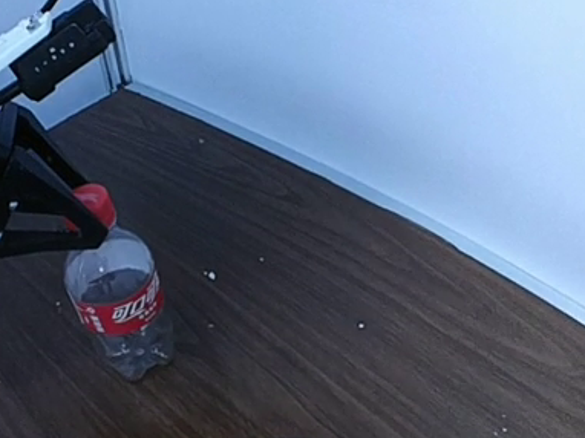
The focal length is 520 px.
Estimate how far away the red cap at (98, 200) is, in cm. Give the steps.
Real span: about 2.8 cm
Edges: (83, 185), (116, 218)
Apparent span = sqrt((116 - 83)^2 + (218 - 185)^2) = 47 px
Distance from the camera = focal length * real span / apparent span = 520 * 2.8 / 47 = 31.0 cm
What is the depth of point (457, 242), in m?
0.475
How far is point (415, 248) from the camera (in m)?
0.465
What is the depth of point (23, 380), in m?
0.403
